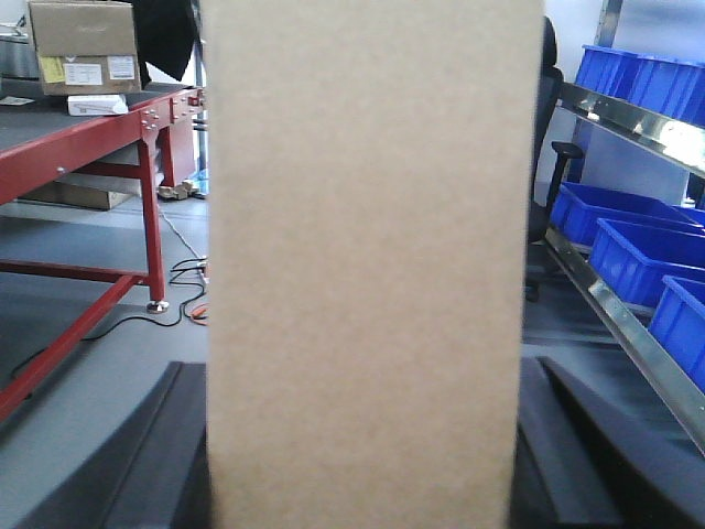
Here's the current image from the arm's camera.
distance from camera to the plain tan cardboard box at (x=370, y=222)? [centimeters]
The camera is separated from the plain tan cardboard box at (x=370, y=222) by 8 cm.
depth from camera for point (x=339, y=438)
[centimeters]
The estimated depth of point (x=339, y=438) from the camera is 8 cm.
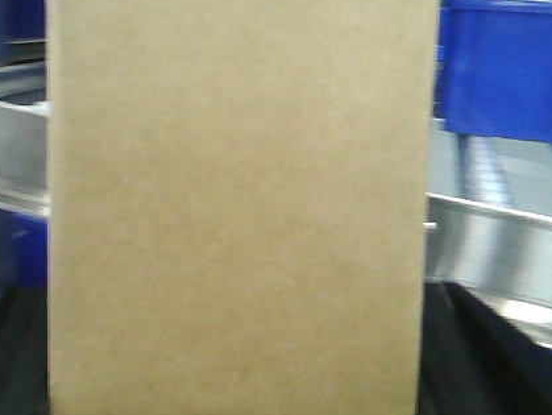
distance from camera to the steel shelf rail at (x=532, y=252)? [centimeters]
The camera is separated from the steel shelf rail at (x=532, y=252) by 54 cm.
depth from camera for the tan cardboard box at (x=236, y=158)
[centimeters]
The estimated depth of the tan cardboard box at (x=236, y=158) from the camera is 9 cm.
